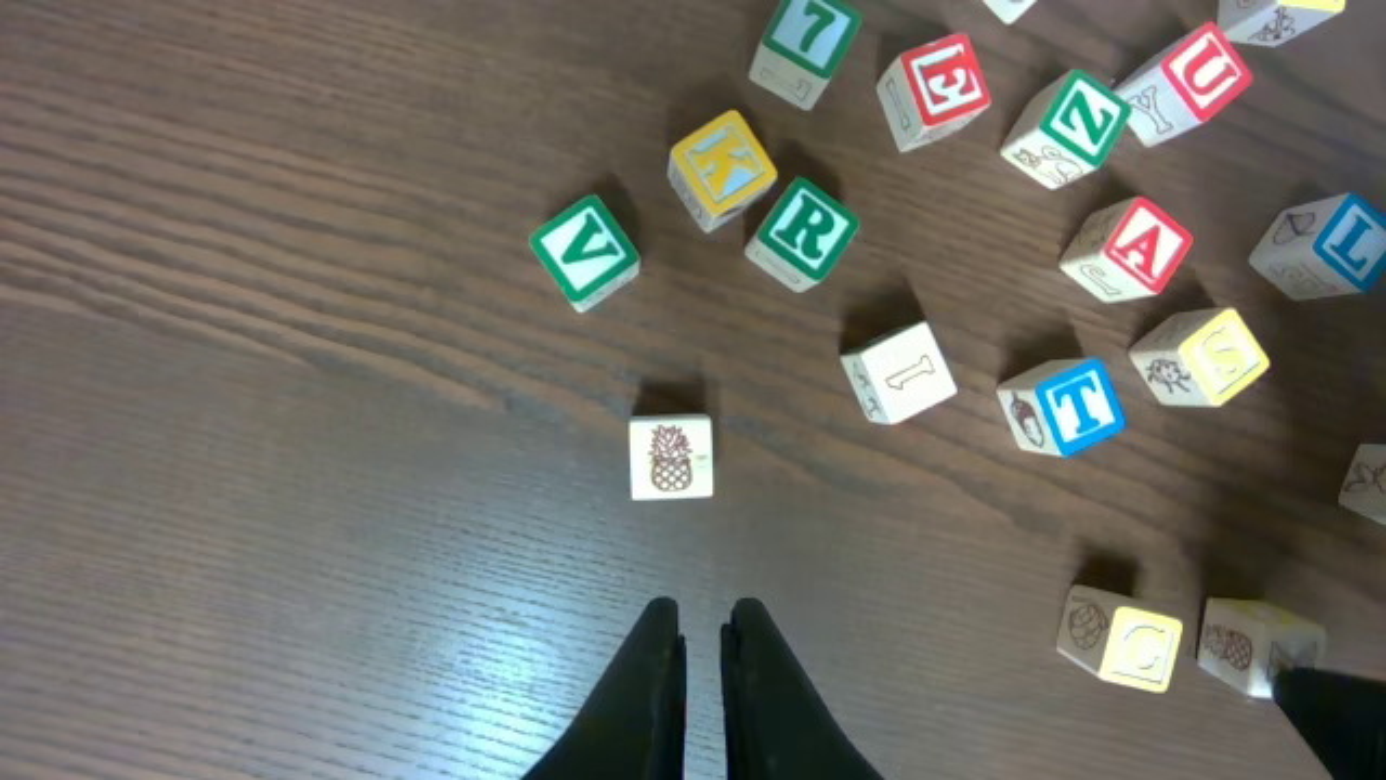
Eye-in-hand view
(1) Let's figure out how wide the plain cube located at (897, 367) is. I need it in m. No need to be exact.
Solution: 0.03
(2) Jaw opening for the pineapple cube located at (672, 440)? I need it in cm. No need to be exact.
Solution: 3
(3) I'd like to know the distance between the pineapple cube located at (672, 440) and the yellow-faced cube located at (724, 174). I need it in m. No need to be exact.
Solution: 0.10
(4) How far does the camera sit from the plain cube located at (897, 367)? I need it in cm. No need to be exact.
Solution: 27
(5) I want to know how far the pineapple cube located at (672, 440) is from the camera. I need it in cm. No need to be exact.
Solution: 26
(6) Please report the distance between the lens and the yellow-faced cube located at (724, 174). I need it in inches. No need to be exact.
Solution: 10
